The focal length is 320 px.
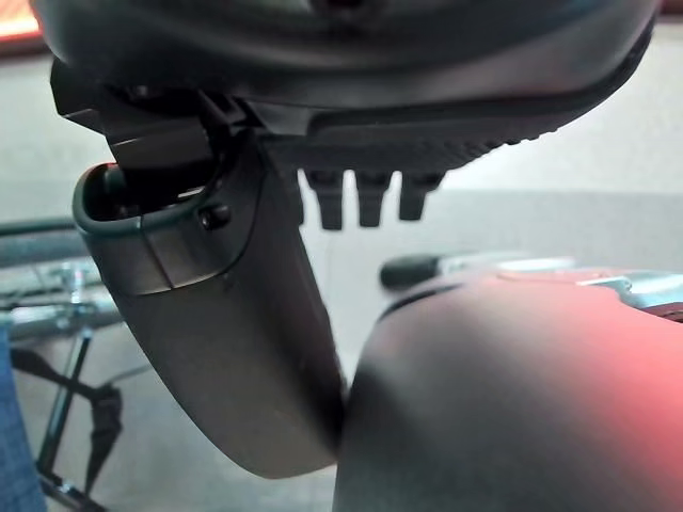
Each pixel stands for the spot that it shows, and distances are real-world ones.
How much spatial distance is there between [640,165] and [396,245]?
0.45 meters

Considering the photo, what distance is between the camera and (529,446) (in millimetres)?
77

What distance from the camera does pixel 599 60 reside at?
4.9 cm

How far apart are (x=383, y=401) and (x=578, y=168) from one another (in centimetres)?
66.9

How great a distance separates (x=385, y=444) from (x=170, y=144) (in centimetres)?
7.9

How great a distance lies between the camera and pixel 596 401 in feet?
0.28

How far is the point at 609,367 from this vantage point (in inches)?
3.65

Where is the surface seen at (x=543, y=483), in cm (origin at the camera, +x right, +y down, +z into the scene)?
(4.5, 4.8, 7.1)

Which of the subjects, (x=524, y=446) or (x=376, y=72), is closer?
(x=376, y=72)

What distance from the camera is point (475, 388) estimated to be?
67 mm

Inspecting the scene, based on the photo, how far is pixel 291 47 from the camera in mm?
45

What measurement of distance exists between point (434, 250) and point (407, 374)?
0.52m

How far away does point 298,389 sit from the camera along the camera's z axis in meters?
0.07

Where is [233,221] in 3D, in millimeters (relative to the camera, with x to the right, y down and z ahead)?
(-18, -8, 55)

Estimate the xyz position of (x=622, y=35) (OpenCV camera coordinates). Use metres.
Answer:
(0.042, -0.034, 0.046)

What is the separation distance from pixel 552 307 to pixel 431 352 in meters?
0.07

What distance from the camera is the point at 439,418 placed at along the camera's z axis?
8.2 cm

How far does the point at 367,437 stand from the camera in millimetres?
81

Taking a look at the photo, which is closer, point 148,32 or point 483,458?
point 148,32

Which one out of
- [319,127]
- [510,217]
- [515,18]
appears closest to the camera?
[515,18]

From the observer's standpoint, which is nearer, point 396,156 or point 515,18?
point 515,18

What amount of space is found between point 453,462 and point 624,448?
1.58 inches

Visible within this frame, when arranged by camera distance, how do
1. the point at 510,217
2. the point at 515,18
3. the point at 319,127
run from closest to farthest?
the point at 515,18, the point at 319,127, the point at 510,217
